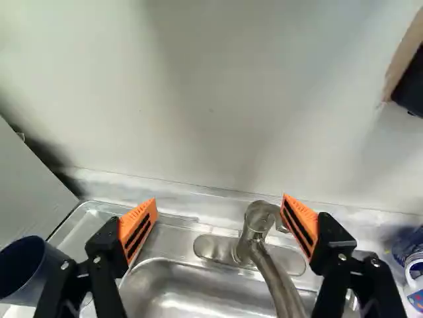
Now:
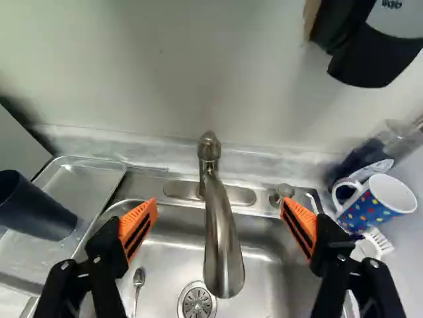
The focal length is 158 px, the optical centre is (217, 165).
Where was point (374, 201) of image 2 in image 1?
out of view
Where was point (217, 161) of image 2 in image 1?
[266, 231]
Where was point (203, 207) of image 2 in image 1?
[240, 273]
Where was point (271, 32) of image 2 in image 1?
[344, 92]
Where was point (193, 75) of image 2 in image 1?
[243, 132]
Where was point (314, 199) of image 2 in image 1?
hidden
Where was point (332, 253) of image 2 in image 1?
on the gripper
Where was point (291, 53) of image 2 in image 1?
[365, 113]
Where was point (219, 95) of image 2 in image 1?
[268, 151]
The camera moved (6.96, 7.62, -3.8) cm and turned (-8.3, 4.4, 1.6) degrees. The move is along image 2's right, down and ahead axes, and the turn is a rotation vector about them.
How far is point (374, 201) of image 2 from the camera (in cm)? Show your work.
Match in image 1: out of view, so can't triangulate
Depth: about 30.1 cm
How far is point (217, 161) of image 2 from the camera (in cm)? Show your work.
Match in image 1: (266, 231)
Lens distortion: small
With the camera's turn undone = (266, 231) rotated by (8.3, -4.4, -1.6) degrees = (252, 203)
Shift in y = 203 - 161 = 42 px
Pixels from centre = 203 - 165 = 38 px
Depth = (focal length * move down - pixels from centre * move ahead) / shift = (158 * 7.62 - 38 * (-3.8)) / 42 = (1203.96 - (-144.4)) / 42 = 1348.36 / 42 = 32.1 cm
